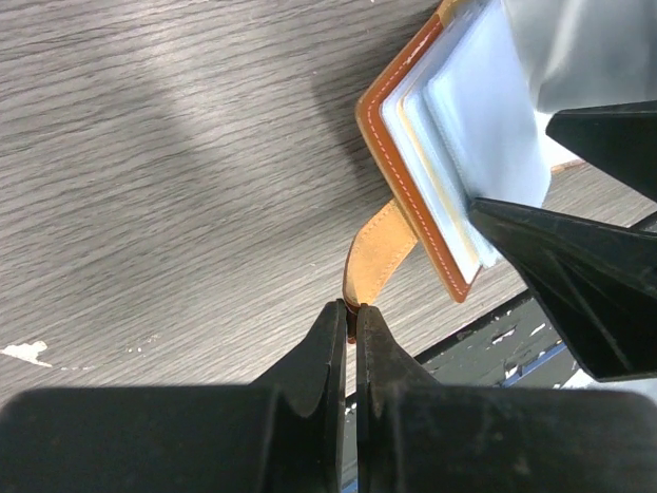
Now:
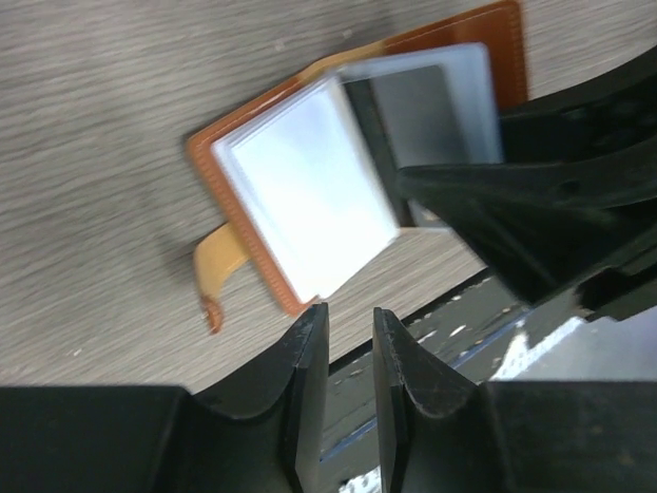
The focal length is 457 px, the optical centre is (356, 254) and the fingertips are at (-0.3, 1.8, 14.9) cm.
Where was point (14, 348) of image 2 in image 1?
[73, 345]
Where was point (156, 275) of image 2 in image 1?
[226, 264]
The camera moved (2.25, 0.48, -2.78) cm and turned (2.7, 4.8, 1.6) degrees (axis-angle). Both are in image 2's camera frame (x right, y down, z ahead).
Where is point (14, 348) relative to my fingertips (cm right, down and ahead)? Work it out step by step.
Same point in image 1: (73, 345)
Lens distortion: small
Without the rotation = (73, 345) rotated by (-2.7, -4.8, -1.6) degrees = (17, 383)
Disparity in y = 383 − 348 = 35 px
Pixels from centre = 383 − 254 = 129 px
Depth = (focal length × move down − pixels from centre × move ahead) / disparity = (457 × 0.48 − 129 × (-2.78)) / 35 = (219.36 − (-358.62)) / 35 = 577.98 / 35 = 16.5 cm
Right of the camera ≈ -12.5 cm
Down from the camera ≈ 3.4 cm
From the fingertips = (right, down, depth) − fingertips = (-12.5, 3.4, 16.5) − (-0.3, 1.8, 14.9) = (-12.2, 1.6, 1.6) cm
Between the fingers? no
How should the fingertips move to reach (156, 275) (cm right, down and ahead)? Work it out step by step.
Same point in image 1: (226, 264)
Lens distortion: small
Without the rotation = (226, 264) rotated by (-2.7, -4.8, -1.6) degrees = (184, 290)
Disparity in x = 184 − 156 = 28 px
Pixels from centre = 184 − 356 = -172 px
Depth = (focal length × move right − pixels from centre × move ahead) / disparity = (457 × 2.25 − (-172) × (-2.78)) / 28 = (1028.25 − 478.16) / 28 = 550.09 / 28 = 19.6 cm
Right of the camera = (x − centre x) × depth / focal length = (156 − 356) × 19.6 / 457 = -8.6 cm
Down from the camera = (y − centre y) × depth / focal length = (275 − 254) × 19.6 / 457 = 0.9 cm
From the fingertips = (right, down, depth) − fingertips = (-8.6, 0.9, 19.6) − (-0.3, 1.8, 14.9) = (-8.3, -0.9, 4.7) cm
Between the fingers? no
